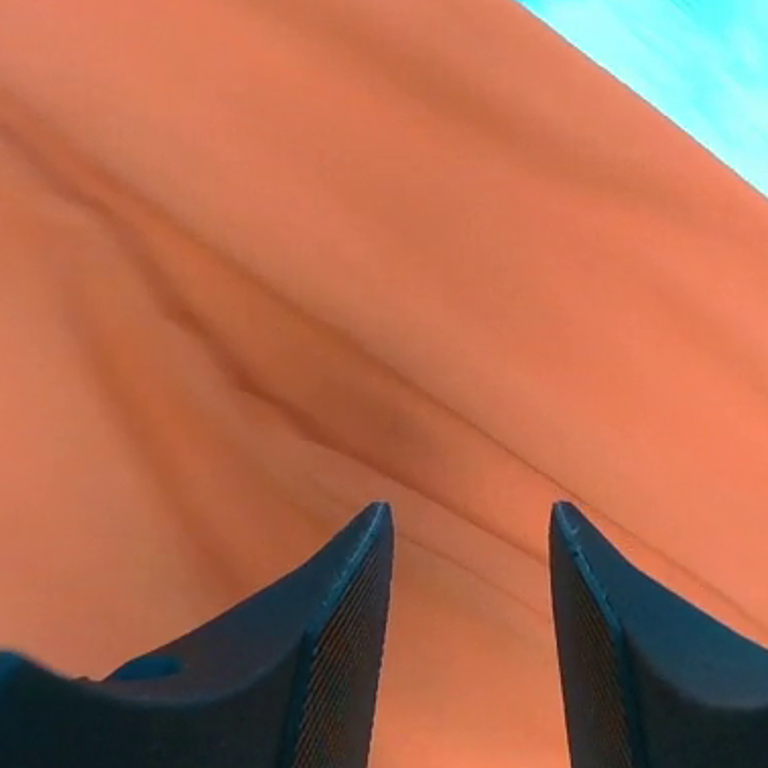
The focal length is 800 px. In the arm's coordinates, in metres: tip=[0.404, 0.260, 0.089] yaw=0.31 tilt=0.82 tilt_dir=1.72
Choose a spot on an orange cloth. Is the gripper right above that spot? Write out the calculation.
Orange cloth: at (238, 230)
Spot straight below the gripper: (427, 469)
Error right in the picture ≈ -0.049 m
Error up in the picture ≈ 0.063 m
Picture right, in the arm's axes = (cos(yaw), sin(yaw)) = (cos(0.31), sin(0.31)) = (0.952, 0.305)
Picture up, in the arm's axes = (-sin(yaw), cos(yaw)) = (-0.305, 0.952)
Move = error right × picture right + error up × picture up = -0.049 × (0.952, 0.305) + 0.063 × (-0.305, 0.952) = (-0.066, 0.045) m
New position = tip + move = (0.404, 0.260) + (-0.066, 0.045) = (0.338, 0.305) m
Distance to move = √((-0.066)² + 0.045²) = 0.080 m
Lined up (within 0.02 m)? 0.080 ≥ 0.02, so no
